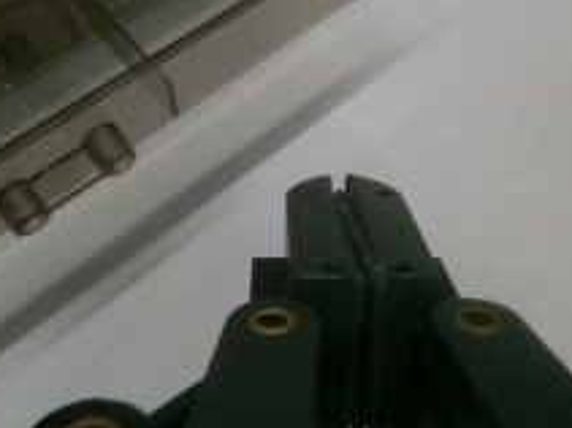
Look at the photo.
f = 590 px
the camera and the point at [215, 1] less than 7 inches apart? No
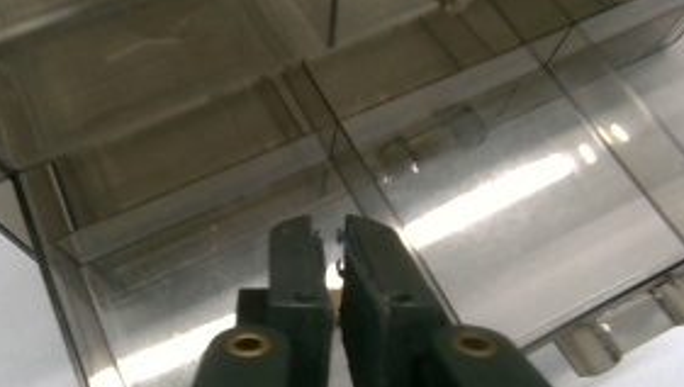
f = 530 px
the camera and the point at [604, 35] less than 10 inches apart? Yes
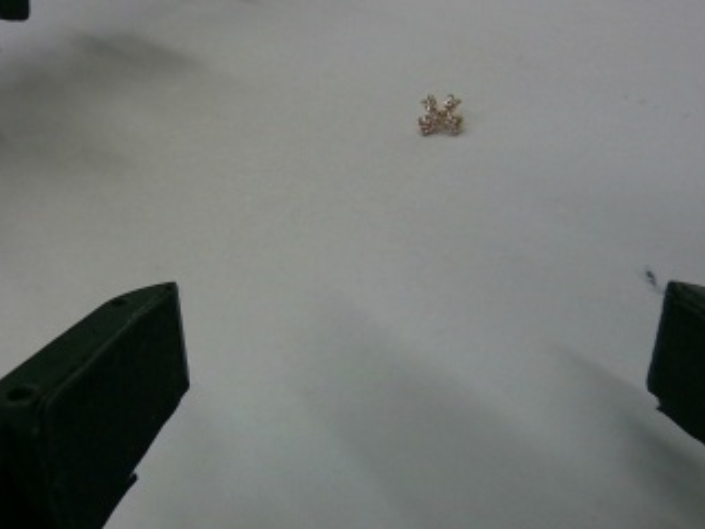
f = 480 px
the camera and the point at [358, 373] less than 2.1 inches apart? No
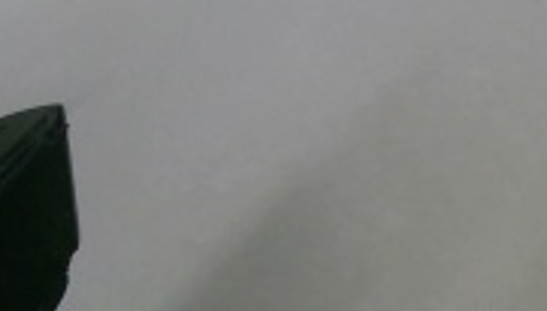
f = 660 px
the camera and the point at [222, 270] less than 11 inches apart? Yes
